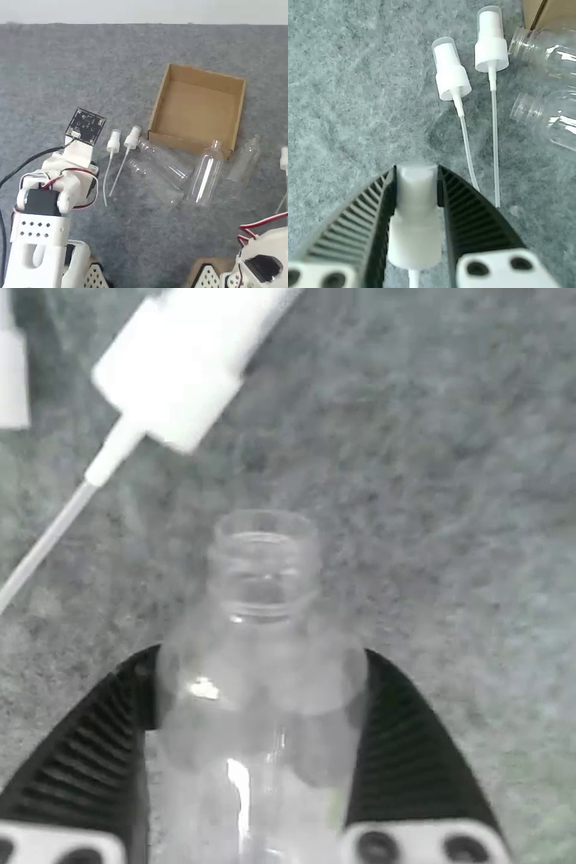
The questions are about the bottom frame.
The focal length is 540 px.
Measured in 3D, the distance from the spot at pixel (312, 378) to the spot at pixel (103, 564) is 0.065 metres.
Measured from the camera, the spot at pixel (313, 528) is 0.128 metres away.
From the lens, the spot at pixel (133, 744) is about 0.097 metres away.
